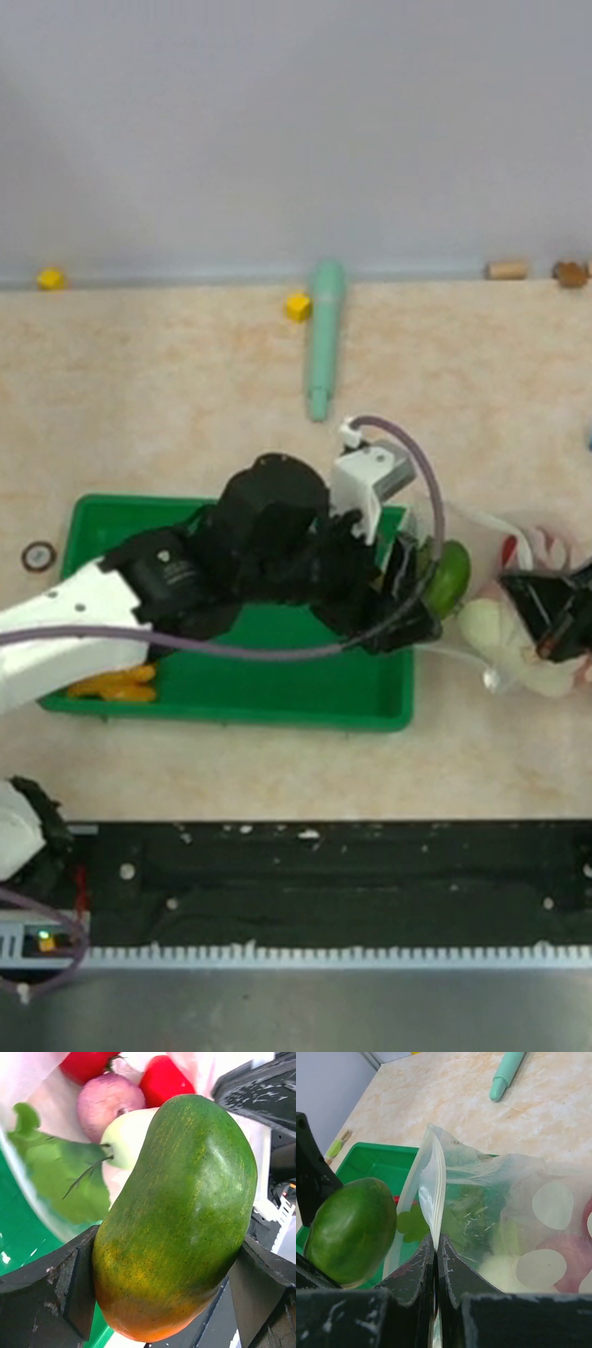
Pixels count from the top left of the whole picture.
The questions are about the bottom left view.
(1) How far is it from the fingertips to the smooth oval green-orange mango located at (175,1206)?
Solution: Roughly 6 cm.
